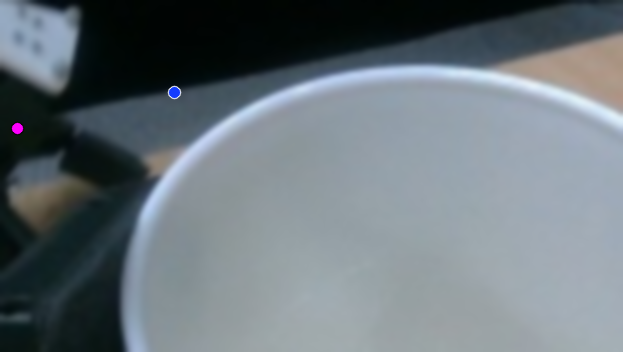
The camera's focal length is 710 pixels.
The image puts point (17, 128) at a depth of 0.292 m.
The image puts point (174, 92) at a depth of 1.249 m.
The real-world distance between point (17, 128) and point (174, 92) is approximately 0.972 m.
